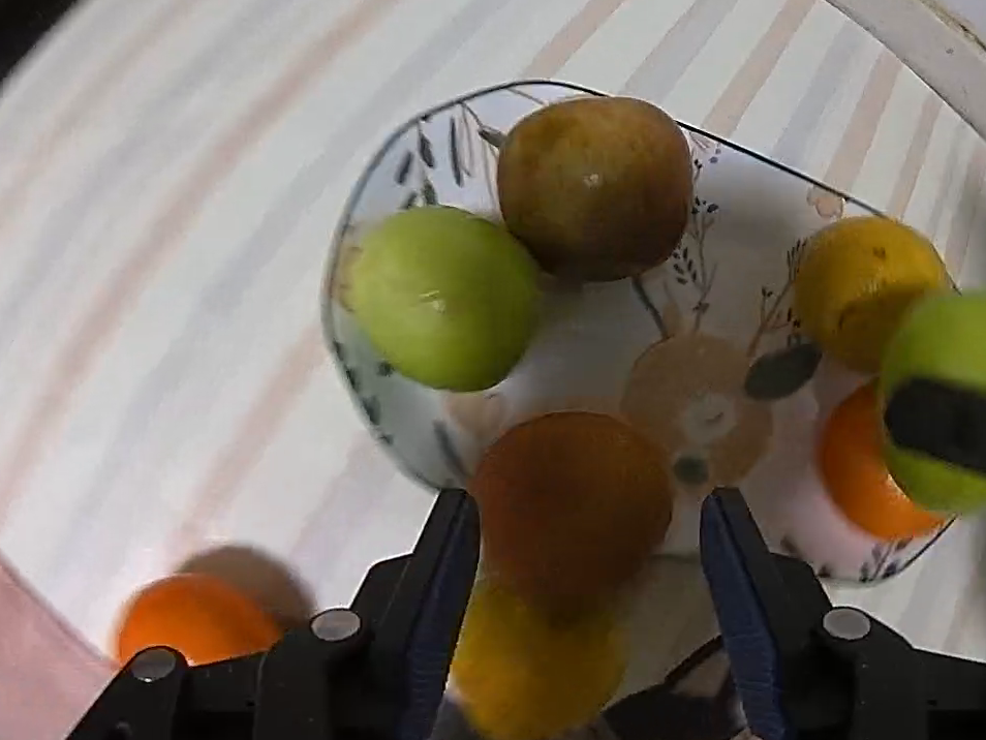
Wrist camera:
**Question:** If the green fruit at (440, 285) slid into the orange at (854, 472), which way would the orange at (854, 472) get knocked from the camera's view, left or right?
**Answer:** right

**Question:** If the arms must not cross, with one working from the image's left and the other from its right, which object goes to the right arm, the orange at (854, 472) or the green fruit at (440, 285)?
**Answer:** the orange

